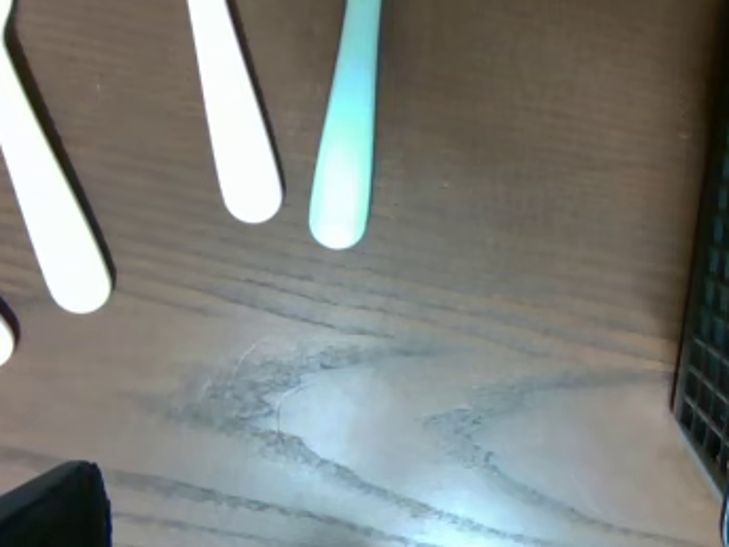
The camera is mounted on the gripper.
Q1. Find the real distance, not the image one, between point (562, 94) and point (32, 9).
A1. about 20.1 cm

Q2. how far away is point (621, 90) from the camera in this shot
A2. about 26.0 cm

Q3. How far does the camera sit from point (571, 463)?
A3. about 28.6 cm

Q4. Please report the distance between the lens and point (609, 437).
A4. about 28.3 cm

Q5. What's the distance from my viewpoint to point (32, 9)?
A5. about 27.3 cm

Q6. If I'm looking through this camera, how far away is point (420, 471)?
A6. about 29.1 cm

